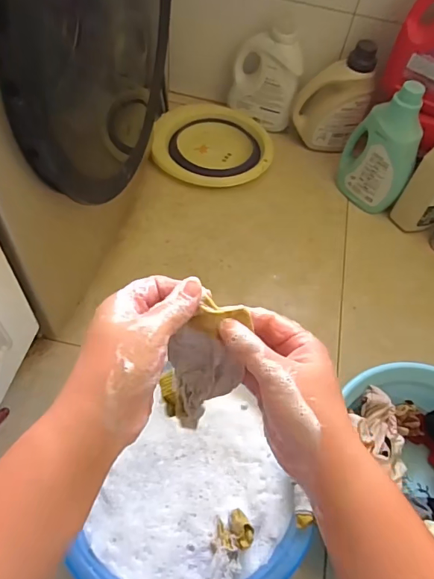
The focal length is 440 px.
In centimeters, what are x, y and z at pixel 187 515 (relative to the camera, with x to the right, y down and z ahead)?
(-4.1, 31.6, 61.1)

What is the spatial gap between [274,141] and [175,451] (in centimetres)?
83.9

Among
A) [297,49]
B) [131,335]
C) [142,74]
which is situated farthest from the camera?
[297,49]

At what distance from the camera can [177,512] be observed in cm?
61.0

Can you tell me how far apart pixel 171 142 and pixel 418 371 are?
2.632ft

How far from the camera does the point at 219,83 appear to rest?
1.243 m

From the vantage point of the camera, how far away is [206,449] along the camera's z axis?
0.661 meters

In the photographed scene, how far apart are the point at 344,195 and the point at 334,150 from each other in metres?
0.153

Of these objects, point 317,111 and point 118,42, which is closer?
point 118,42

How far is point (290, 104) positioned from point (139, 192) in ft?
1.562

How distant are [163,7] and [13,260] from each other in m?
0.538

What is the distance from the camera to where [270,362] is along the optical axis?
278 millimetres

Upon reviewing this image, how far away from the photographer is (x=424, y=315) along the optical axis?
0.943 meters

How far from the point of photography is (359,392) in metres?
0.704

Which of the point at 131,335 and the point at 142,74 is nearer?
the point at 131,335

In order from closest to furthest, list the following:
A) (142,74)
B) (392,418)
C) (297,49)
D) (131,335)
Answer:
1. (131,335)
2. (392,418)
3. (142,74)
4. (297,49)

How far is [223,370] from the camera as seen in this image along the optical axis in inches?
12.47

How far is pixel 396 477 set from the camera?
0.703 m

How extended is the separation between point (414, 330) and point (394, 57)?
1.996 ft

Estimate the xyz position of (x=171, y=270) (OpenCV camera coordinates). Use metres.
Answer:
(-0.095, -0.040, 0.916)

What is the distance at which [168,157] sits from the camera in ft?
3.616

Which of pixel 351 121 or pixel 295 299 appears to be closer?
pixel 295 299

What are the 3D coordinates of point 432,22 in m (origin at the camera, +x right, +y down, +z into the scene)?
(0.442, -0.546, 0.893)
